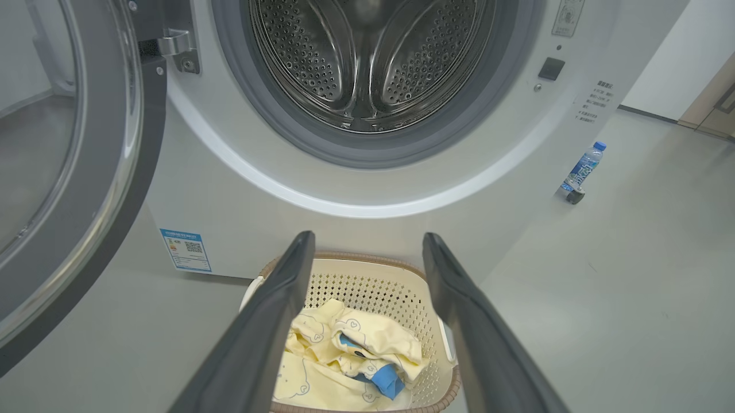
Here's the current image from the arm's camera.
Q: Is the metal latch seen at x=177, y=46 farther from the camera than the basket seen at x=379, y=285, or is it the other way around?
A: the basket
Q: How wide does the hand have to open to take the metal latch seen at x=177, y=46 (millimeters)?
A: 35 millimeters
